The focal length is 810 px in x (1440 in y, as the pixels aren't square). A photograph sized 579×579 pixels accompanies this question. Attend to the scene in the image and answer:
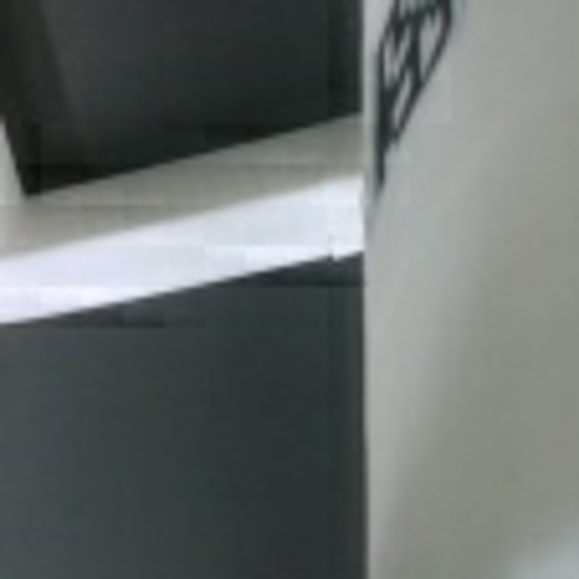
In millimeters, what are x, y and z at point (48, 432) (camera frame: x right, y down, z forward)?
(-128, 43, 438)

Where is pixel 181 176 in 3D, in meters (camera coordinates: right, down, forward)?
(-0.048, -0.028, 0.369)

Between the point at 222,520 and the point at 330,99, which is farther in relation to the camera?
the point at 222,520

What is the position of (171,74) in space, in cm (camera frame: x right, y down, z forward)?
(-5.2, -5.3, 36.2)

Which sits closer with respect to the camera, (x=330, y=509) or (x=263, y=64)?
(x=263, y=64)

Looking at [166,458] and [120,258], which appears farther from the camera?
[166,458]

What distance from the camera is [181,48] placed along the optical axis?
0.358 m

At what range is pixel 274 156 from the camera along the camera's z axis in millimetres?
360

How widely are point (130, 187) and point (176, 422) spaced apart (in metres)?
0.085

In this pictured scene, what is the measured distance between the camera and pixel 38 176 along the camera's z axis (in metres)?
0.386

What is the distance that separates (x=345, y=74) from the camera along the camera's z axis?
0.352 meters

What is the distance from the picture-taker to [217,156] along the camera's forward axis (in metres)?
0.370

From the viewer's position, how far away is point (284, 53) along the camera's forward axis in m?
0.353

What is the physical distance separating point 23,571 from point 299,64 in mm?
248

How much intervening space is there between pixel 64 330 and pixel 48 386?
0.080ft

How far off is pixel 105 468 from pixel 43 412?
3.6cm

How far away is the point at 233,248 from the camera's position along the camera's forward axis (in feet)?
1.152

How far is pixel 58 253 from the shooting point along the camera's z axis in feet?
1.207

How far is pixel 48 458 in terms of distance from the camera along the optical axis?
444 millimetres

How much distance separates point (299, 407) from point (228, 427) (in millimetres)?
39

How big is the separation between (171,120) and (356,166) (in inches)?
3.41
